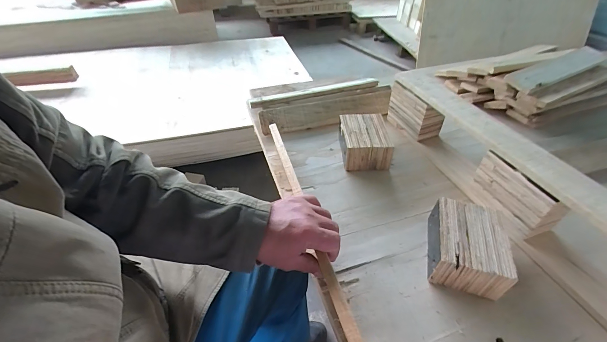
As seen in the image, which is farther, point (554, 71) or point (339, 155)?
point (554, 71)

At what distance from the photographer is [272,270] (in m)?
0.525

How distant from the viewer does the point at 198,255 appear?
0.358 m

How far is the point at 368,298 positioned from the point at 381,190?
0.227m

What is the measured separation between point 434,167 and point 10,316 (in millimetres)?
632

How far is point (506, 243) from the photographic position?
0.395 m

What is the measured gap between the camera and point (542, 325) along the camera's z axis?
37.2 cm

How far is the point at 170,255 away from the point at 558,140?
85.4 centimetres

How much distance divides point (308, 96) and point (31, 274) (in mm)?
701

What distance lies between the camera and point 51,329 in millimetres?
152

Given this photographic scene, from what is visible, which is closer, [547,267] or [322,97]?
[547,267]

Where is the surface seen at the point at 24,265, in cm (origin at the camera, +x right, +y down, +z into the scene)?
(-15.6, 5.3, 15.8)

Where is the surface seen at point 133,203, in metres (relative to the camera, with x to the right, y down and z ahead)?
(-0.202, 0.038, 0.337)

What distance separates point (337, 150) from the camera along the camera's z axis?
657 mm

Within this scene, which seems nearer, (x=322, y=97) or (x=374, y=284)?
(x=374, y=284)

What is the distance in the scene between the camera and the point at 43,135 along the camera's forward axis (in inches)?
9.61

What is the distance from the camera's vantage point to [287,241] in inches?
14.22

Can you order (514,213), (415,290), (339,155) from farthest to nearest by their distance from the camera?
(339,155)
(514,213)
(415,290)

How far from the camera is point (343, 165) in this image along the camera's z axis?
619 millimetres

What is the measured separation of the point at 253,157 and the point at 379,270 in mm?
1238

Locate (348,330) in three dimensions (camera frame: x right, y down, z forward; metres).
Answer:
(0.050, 0.175, 0.311)

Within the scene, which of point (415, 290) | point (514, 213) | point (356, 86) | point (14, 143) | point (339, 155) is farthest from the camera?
point (356, 86)

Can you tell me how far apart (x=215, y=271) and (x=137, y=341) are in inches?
8.53
